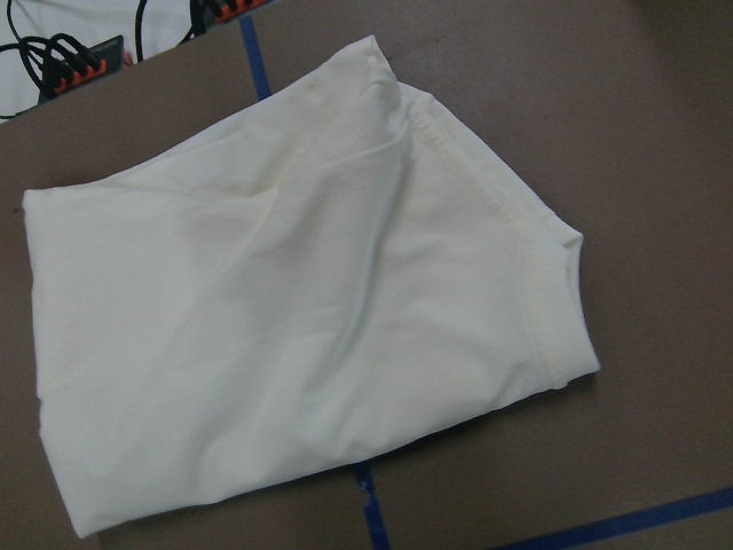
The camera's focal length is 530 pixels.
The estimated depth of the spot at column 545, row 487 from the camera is 306mm.
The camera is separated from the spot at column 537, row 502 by 306mm.
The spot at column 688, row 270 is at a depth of 307mm.
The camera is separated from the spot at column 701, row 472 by 291mm.
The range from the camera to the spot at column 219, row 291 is 324mm.
